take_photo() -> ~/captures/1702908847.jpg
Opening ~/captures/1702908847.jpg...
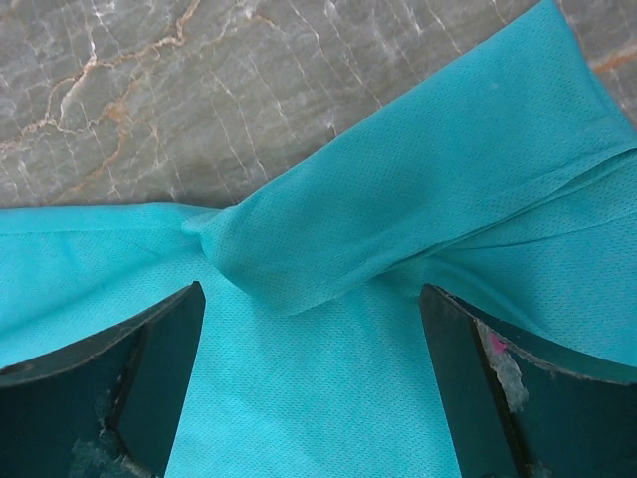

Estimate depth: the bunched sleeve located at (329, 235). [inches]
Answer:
6.4 inches
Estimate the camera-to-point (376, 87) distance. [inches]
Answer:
6.0 inches
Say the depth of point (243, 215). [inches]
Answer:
6.5 inches
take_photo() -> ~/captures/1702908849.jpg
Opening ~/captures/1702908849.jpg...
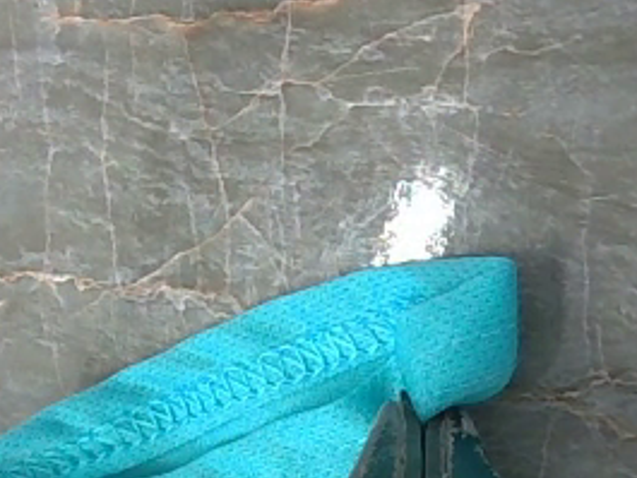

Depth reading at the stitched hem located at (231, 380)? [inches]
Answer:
6.5 inches
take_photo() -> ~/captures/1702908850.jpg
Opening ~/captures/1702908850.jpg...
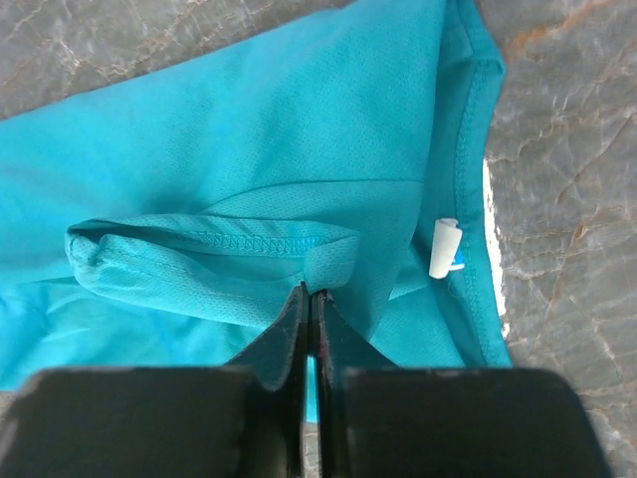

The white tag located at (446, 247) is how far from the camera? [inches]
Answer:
7.4 inches
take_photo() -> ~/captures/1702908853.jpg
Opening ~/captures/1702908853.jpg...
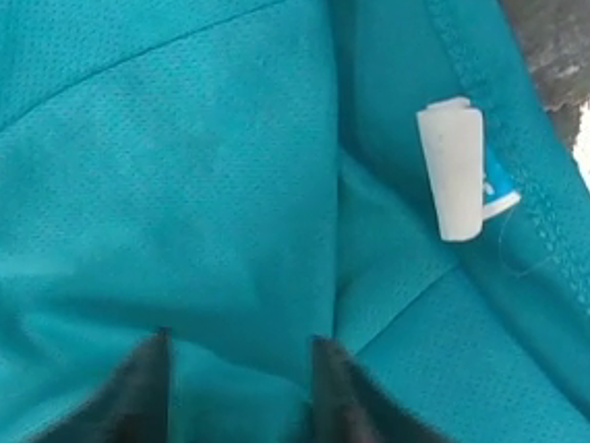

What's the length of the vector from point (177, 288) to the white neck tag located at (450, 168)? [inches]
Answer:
2.5 inches
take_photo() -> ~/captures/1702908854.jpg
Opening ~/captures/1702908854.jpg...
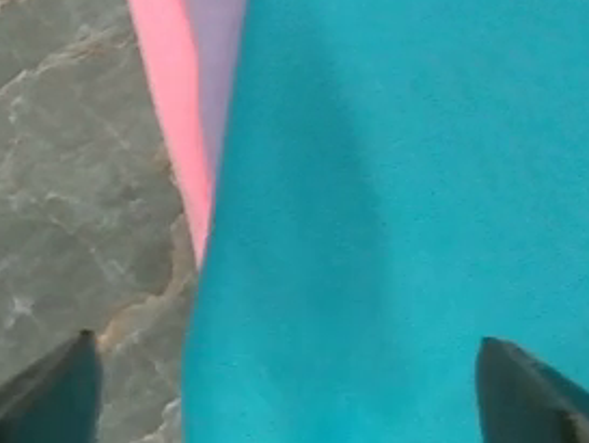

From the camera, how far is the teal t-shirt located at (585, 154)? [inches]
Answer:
8.3 inches
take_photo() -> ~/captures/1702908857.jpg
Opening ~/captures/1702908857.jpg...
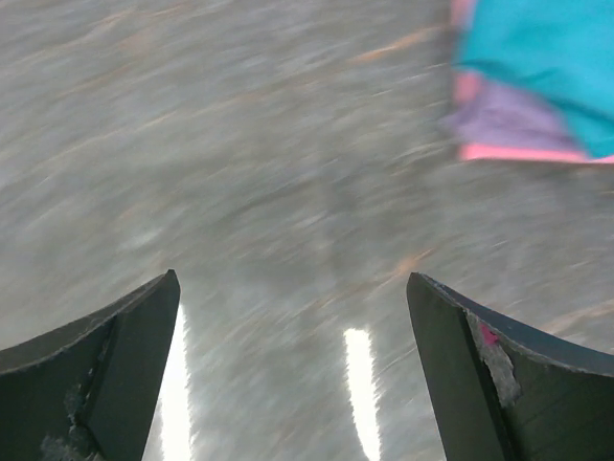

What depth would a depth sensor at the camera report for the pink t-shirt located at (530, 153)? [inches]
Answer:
11.8 inches
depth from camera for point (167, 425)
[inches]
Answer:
11.9 inches
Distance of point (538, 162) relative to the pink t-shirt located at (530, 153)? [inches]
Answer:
0.9 inches
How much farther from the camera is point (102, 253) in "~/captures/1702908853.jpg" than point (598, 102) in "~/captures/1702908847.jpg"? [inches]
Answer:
1.8 inches
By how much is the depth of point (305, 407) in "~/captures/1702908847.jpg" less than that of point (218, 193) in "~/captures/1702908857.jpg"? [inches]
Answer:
5.6 inches
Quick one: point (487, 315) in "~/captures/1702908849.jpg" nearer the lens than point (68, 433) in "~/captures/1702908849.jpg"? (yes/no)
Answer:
yes
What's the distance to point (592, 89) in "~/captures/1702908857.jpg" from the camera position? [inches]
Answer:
10.1 inches
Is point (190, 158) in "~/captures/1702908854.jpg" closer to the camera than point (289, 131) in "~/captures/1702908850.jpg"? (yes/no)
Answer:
no
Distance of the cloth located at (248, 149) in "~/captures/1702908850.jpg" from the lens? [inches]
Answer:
7.4 inches
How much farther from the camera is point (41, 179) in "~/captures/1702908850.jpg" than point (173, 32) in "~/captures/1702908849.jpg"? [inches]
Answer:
2.9 inches
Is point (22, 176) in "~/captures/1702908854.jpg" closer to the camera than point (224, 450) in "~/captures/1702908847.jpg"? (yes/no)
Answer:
no
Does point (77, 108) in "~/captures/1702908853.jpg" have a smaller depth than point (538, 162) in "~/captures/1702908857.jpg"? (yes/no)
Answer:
yes
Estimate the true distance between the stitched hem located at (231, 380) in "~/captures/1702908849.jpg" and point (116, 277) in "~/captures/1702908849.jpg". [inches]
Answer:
1.3 inches
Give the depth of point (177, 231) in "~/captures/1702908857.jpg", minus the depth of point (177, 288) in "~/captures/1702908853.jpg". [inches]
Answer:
5.5 inches
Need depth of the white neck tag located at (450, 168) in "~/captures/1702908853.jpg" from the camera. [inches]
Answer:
6.2 inches
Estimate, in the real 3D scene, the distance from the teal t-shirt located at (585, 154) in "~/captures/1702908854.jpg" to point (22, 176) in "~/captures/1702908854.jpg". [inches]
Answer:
6.5 inches
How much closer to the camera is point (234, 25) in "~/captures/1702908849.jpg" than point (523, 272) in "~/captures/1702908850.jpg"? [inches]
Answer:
1.0 inches
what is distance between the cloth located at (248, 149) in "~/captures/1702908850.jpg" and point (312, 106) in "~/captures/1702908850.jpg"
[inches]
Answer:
1.5 inches
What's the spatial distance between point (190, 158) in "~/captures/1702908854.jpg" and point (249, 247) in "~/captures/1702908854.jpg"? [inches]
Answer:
1.9 inches
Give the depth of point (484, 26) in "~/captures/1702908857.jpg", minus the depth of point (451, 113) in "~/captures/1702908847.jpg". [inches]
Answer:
5.1 inches
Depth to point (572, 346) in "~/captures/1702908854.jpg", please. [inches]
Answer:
8.1 inches
